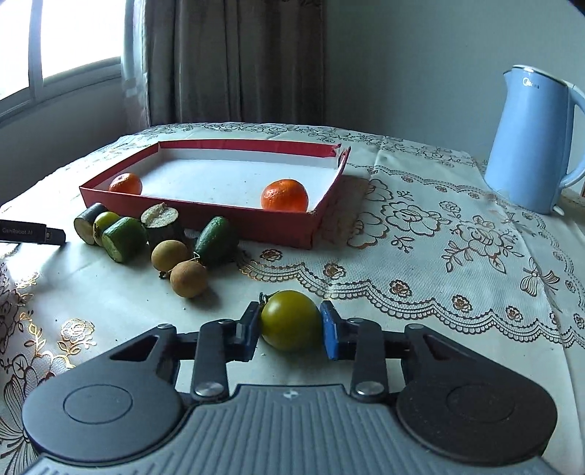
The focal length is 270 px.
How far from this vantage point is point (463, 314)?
16.9cm

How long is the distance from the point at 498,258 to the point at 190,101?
0.949 meters

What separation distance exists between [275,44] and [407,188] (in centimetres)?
106.3

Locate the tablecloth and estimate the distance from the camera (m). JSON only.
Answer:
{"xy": [420, 263], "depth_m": 0.217}

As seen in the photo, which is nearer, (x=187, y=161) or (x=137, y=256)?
(x=137, y=256)

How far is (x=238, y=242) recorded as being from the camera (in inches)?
8.81

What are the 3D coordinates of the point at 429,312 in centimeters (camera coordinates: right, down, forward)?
(9.9, 4.9, 17.3)

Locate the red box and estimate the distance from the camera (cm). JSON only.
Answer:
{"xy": [234, 219], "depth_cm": 22.8}

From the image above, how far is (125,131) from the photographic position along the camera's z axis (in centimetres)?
84.9

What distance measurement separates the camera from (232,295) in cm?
18.9

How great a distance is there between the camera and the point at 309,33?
3.421 ft

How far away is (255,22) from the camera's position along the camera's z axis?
0.796 meters

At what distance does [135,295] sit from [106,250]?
0.072 m

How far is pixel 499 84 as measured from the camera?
65.5 centimetres

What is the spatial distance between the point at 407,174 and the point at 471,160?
237 mm

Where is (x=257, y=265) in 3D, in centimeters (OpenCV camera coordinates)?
(-2.5, 1.8, 21.5)

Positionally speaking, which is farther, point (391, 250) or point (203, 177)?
point (203, 177)

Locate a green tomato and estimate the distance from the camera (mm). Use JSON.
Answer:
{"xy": [290, 320], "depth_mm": 122}

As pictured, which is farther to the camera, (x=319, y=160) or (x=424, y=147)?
(x=424, y=147)

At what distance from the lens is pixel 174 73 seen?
0.731m
